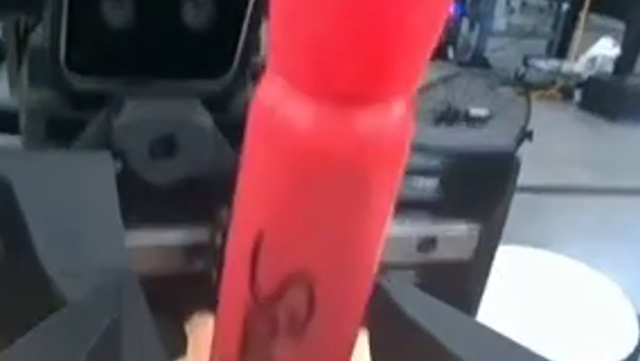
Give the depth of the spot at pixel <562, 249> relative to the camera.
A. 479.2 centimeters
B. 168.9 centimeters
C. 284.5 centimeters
C
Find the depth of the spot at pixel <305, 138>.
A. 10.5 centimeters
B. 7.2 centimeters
B
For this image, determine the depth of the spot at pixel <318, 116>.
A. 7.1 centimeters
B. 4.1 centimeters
A
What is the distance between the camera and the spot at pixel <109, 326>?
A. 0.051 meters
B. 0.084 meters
B
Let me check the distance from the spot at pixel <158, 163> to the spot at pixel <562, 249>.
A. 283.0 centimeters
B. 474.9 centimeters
A
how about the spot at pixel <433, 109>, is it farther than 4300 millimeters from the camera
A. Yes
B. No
B
